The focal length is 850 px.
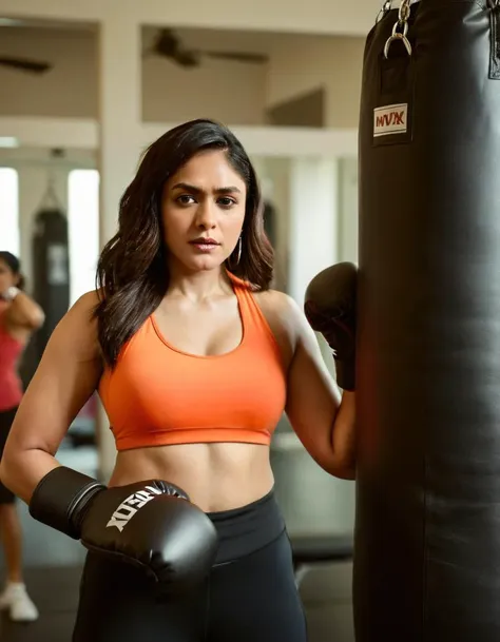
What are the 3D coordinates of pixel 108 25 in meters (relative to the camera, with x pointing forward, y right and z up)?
(3.65, -0.61, 1.26)

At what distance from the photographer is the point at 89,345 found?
142 cm

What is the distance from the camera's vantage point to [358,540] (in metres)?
1.37

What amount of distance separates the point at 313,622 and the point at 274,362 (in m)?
1.86

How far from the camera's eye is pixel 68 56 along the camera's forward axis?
19.4 ft

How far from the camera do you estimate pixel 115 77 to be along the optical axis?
3.67 m

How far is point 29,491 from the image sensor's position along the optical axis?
1.41 metres

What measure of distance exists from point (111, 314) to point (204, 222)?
22cm

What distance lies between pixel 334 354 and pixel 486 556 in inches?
18.2

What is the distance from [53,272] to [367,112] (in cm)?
426

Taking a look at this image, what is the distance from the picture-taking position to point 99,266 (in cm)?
150

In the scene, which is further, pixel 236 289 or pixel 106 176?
pixel 106 176

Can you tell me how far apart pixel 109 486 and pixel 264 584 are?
303 millimetres

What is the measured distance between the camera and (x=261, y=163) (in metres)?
5.18

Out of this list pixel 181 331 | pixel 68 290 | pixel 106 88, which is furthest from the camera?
pixel 68 290

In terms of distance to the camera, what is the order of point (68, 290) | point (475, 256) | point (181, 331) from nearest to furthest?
point (475, 256) → point (181, 331) → point (68, 290)

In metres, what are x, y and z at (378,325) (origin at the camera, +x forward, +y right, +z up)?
(1.29, 0.19, -0.01)

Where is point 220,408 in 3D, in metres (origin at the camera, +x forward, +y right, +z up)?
(1.40, -0.05, -0.14)

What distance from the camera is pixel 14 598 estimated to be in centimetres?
312

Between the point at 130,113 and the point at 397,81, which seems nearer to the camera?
the point at 397,81

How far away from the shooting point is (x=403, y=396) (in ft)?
4.09

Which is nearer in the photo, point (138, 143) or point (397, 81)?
point (397, 81)

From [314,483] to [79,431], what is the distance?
1780 millimetres
